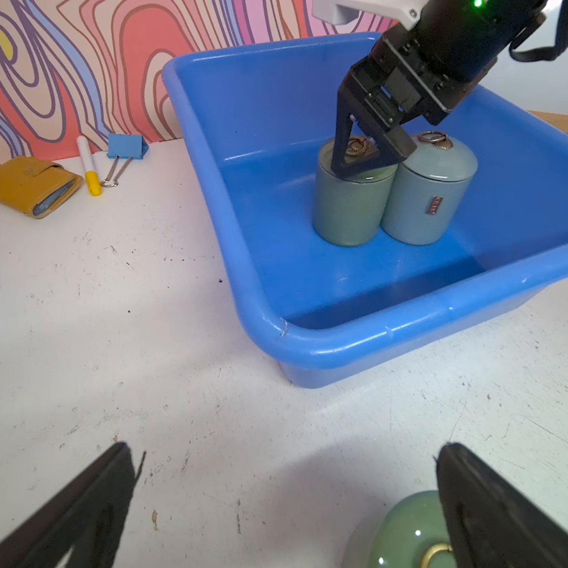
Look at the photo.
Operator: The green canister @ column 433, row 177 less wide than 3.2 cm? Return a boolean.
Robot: false
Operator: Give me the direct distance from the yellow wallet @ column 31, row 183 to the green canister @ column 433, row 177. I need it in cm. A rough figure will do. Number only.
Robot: 47
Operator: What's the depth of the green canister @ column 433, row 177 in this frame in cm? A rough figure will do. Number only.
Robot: 30
